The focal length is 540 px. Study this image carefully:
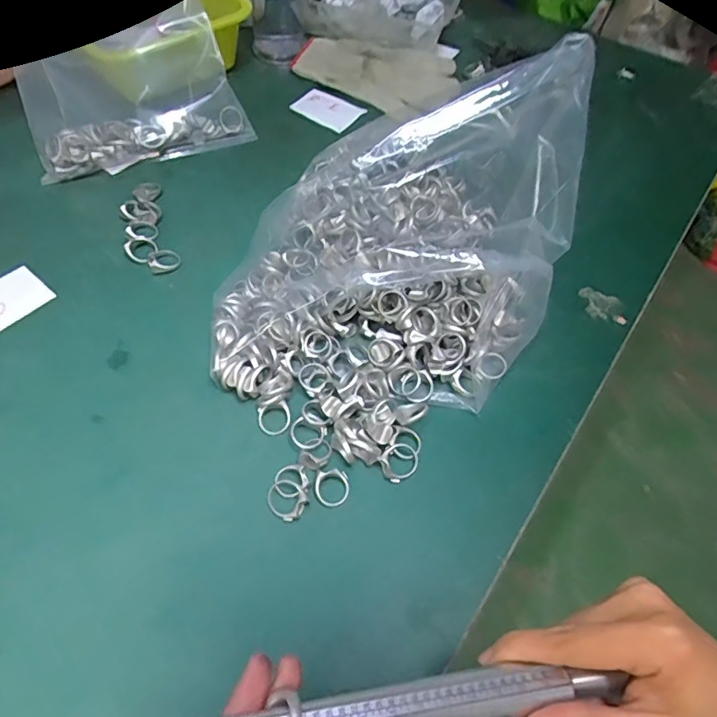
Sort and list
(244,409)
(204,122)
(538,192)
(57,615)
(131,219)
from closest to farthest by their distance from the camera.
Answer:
(57,615)
(244,409)
(538,192)
(131,219)
(204,122)

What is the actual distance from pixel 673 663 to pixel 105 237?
51.5 cm

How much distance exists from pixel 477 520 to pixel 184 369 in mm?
245

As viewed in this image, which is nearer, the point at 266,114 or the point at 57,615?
the point at 57,615

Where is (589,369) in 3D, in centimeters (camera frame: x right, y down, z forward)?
(19.0, 0.9, 44.6)

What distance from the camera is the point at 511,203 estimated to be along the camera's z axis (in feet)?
1.613

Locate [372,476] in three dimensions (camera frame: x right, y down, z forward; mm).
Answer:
(10, 83, 381)

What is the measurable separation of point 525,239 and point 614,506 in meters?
0.973

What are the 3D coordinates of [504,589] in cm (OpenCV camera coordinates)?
(28.0, 44.4, 104.0)

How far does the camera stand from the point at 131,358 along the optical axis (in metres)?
0.432

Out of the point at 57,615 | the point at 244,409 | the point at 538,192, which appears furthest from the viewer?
the point at 538,192

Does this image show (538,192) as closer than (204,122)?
Yes

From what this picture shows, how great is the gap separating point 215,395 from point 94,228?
22.6 centimetres

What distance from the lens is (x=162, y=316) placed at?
17.86 inches

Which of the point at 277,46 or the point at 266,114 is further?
the point at 277,46

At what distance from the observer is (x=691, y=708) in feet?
0.728

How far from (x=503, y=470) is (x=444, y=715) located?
0.201 metres

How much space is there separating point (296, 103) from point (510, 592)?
922mm

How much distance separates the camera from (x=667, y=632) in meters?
0.223

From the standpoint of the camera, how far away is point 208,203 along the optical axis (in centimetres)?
54.0

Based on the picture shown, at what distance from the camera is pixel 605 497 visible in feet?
3.983

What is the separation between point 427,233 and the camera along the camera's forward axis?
490mm

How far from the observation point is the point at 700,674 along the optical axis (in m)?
0.222
